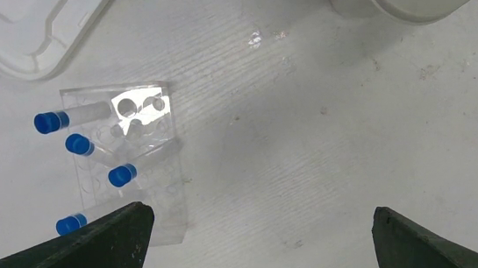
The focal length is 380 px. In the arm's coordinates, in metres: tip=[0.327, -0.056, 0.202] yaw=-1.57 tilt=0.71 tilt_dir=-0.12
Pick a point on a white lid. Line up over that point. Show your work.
White lid: pixel (16, 3)
Going straight down, the gripper lands at: (247, 150)
Gap right in the image ≈ -0.181 m
Gap up in the image ≈ 0.118 m
Image right, in the arm's axes = (cos(yaw), sin(yaw)) = (cos(-1.57), sin(-1.57)) = (0.001, -1.000)
Image up, in the arm's axes = (-sin(yaw), cos(yaw)) = (1.000, 0.001)
Move = gap right × image right + gap up × image up = -0.181 × (0.001, -1.000) + 0.118 × (1.000, 0.001) = (0.118, 0.181) m
Goal = tip + move = (0.327, -0.056) + (0.118, 0.181) = (0.445, 0.125) m
Length of the move = √(0.118² + 0.181²) = 0.216 m
Lined up before the move (within 0.02 m)? 0.216 ≥ 0.02, so no
